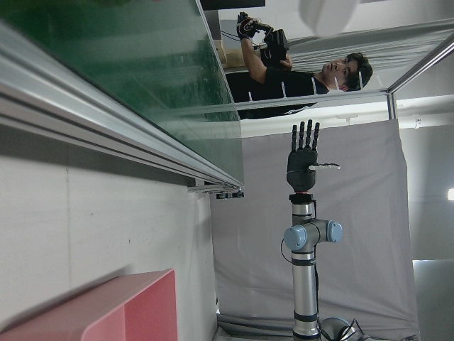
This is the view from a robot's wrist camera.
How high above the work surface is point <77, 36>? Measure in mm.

about 204 millimeters

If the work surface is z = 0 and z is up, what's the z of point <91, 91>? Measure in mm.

about 202 millimeters

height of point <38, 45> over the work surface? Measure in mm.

about 202 millimeters

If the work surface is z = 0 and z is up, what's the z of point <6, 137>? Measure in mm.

about 0 millimeters

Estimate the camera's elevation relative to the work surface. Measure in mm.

about 289 millimeters

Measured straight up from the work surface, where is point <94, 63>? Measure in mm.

about 204 millimeters

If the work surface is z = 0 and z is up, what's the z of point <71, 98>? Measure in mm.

about 200 millimeters

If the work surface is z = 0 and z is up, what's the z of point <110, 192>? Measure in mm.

about 0 millimeters

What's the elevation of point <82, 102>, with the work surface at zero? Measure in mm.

about 201 millimeters

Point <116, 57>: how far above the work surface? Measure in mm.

about 204 millimeters

